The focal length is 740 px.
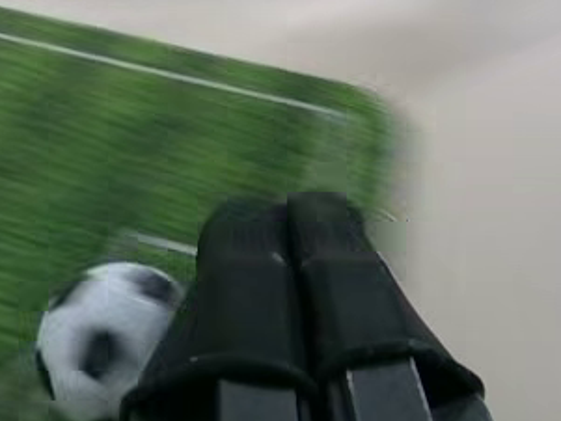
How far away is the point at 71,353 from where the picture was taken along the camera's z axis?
92 millimetres

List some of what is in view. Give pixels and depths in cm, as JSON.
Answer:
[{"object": "tiny black-and-white soccer ball", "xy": [101, 341], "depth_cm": 9.0}]

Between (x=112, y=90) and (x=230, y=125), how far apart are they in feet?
0.091

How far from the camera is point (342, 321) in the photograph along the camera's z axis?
6.9 centimetres

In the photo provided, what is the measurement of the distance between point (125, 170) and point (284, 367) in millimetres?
86

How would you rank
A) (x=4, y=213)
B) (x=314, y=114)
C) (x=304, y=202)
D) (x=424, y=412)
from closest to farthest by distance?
(x=424, y=412), (x=304, y=202), (x=4, y=213), (x=314, y=114)

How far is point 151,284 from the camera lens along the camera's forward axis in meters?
0.095

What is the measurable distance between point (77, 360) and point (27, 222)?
4.4cm

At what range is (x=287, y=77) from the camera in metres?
0.172

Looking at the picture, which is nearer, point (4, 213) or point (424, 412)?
point (424, 412)

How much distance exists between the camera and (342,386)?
6.4 centimetres

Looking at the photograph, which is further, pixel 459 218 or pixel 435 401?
pixel 459 218

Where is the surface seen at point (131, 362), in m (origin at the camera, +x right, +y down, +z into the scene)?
(-0.018, 0.018, 0.088)

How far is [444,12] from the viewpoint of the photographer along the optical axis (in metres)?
0.208

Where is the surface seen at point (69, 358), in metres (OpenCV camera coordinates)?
(-0.027, 0.019, 0.091)

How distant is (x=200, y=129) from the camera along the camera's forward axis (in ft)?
0.504

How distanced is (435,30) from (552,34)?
0.108 ft

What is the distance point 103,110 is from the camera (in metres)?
0.153
